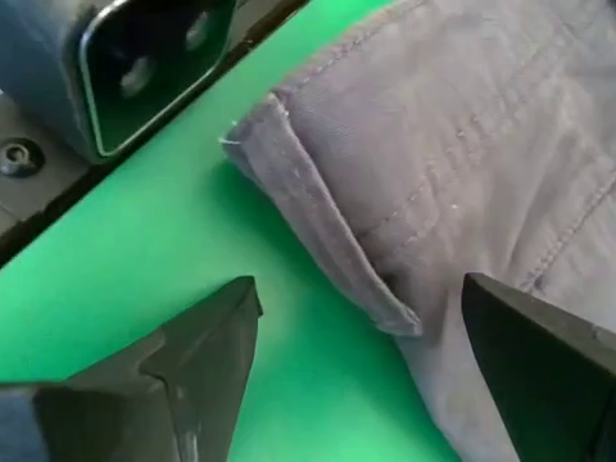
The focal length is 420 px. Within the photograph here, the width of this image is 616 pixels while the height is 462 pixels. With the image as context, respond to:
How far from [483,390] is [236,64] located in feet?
0.389

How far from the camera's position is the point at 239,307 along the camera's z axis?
87mm

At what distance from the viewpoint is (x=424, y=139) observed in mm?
102

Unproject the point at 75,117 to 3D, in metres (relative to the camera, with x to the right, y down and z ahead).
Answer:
(-0.040, -0.019, 0.072)

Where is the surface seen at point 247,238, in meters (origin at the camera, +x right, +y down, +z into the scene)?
(-0.016, 0.002, 0.112)

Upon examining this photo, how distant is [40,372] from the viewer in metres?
0.087

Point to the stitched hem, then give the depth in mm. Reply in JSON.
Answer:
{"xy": [345, 244], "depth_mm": 91}

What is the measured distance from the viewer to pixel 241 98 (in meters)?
0.120

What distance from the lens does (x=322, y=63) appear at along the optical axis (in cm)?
8.6

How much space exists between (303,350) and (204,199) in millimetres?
48

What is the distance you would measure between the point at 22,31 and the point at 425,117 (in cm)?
8.2

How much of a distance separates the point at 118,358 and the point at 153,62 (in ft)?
0.170

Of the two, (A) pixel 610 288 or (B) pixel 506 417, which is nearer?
(B) pixel 506 417

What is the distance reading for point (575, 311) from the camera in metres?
0.128

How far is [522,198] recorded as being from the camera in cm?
12.2

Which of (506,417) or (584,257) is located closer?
(506,417)

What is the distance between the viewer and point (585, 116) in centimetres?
13.5

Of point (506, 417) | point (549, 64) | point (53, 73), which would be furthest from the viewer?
point (549, 64)
